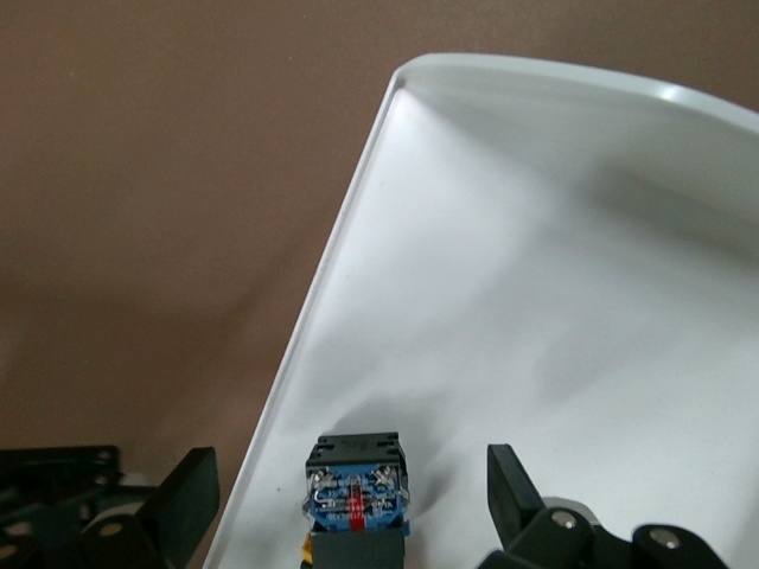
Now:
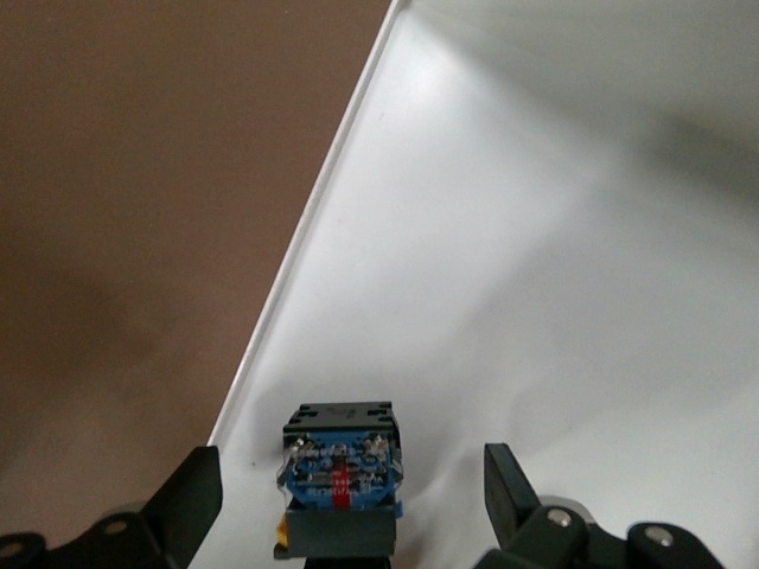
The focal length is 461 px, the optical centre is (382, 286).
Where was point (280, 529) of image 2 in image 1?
[305, 548]
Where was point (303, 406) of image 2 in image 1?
[320, 438]
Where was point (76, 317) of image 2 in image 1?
[104, 350]
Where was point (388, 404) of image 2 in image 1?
[395, 435]
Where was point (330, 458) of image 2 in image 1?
[346, 487]
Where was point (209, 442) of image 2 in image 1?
[240, 473]
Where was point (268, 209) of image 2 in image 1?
[278, 244]
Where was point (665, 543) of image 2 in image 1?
on the gripper
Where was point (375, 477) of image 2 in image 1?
[385, 502]
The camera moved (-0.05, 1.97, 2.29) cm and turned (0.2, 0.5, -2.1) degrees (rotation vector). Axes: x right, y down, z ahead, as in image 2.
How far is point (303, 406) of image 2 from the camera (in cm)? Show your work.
Match in image 1: (320, 438)
Lens distortion: small
With the camera's turn undone = (320, 438) rotated by (-0.2, -0.5, 2.1) degrees = (310, 438)
Disparity in y = 438 − 406 = 32 px
Pixels from centre = 438 − 286 = 152 px
Depth = (focal length × move down − pixels from centre × move ahead) / disparity = (461 × 1.97 − 152 × 2.29) / 32 = (908.17 − 348.08) / 32 = 560.09 / 32 = 17.5 cm
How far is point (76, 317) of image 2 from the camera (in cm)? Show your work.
Match in image 1: (104, 350)
Lens distortion: small
With the camera's turn undone = (104, 350) rotated by (-0.2, -0.5, 2.1) degrees = (96, 342)
Disparity in y = 342 − 317 = 25 px
Pixels from centre = 342 − 286 = 56 px
Depth = (focal length × move down − pixels from centre × move ahead) / disparity = (461 × 1.97 − 56 × 2.29) / 25 = (908.17 − 128.24) / 25 = 779.93 / 25 = 31.2 cm
